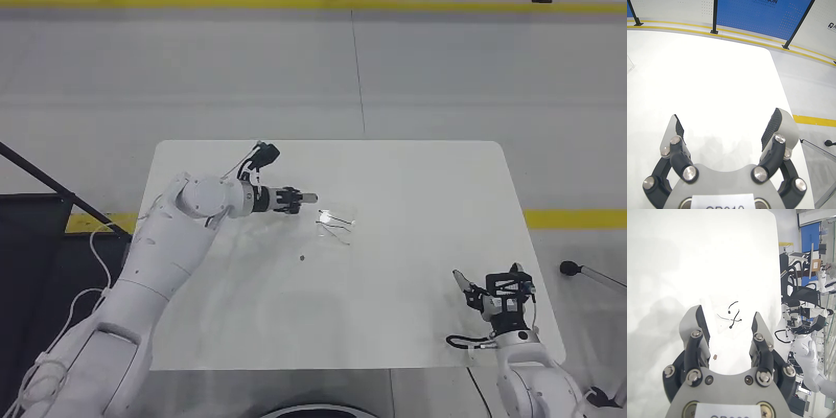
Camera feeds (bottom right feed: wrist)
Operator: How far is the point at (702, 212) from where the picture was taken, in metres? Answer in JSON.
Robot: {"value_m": 0.154}
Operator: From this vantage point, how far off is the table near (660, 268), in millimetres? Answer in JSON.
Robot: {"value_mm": 120}
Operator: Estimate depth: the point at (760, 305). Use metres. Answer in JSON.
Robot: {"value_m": 0.385}
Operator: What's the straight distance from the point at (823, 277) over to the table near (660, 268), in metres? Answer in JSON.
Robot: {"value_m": 2.541}
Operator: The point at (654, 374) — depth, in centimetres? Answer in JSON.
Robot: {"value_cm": 12.6}
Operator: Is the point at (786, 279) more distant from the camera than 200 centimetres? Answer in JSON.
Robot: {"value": false}
